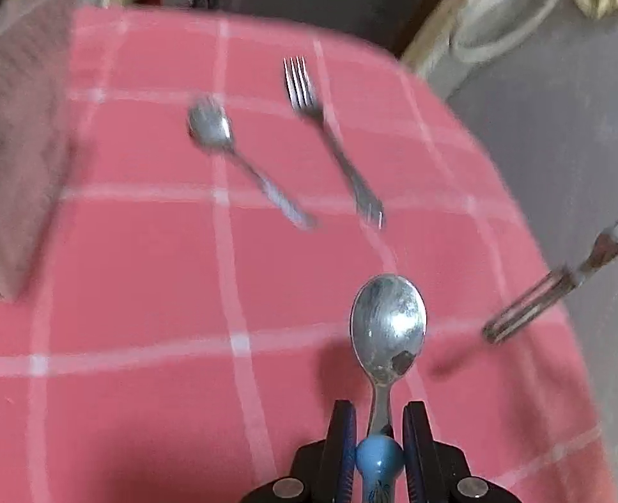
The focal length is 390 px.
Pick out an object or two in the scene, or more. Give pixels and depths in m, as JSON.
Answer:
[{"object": "blue-handled spoon", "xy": [388, 327], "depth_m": 0.133}]

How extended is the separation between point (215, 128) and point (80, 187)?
10.0 centimetres

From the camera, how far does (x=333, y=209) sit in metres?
0.275

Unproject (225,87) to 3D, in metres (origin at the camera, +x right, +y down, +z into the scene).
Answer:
(-0.074, -0.139, 0.310)

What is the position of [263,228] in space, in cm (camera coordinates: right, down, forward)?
(-2.8, -1.4, 24.3)

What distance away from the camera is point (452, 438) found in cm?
19.4

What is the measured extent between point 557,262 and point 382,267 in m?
0.605

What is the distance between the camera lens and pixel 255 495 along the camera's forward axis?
7.2 cm

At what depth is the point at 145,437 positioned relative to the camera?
143 millimetres

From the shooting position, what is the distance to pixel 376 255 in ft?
0.845

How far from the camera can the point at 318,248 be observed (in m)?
0.249

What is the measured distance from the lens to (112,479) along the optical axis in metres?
0.128

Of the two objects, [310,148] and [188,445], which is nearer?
[188,445]

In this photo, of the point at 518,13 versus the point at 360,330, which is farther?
the point at 518,13

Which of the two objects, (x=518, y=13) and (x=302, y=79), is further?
(x=518, y=13)

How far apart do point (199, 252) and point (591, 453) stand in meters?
0.316

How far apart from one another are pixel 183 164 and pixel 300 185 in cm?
8.4

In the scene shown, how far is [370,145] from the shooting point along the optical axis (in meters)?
0.333
